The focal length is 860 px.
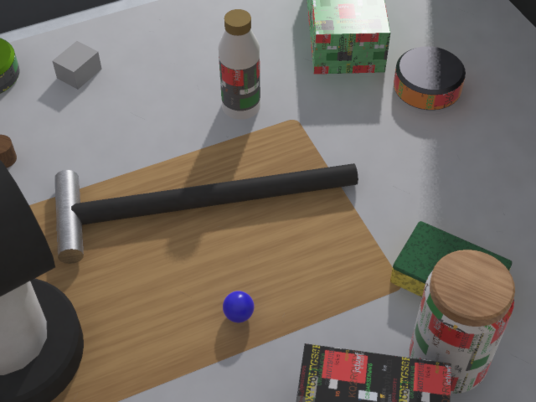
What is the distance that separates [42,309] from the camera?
0.848 metres

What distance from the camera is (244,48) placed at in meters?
0.972

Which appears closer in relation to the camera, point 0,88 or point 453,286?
point 453,286

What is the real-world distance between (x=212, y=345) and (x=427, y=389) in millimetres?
225

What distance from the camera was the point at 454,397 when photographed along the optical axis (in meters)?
0.827

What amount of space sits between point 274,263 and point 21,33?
1.615m

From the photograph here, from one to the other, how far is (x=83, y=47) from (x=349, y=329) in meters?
0.503

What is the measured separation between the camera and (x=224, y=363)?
85.0 cm

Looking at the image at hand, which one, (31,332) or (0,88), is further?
(0,88)

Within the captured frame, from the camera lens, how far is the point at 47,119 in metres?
1.056

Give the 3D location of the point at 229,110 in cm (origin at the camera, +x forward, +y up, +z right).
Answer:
(104.8, 11.0, -4.7)

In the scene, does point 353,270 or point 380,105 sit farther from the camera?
point 380,105

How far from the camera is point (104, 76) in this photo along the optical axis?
1.102 m

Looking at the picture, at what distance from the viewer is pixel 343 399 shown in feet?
2.444

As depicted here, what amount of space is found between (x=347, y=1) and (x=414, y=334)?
471 millimetres

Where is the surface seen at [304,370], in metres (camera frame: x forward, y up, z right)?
(0.762, -0.149, 0.032)

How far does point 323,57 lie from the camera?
108.0 centimetres
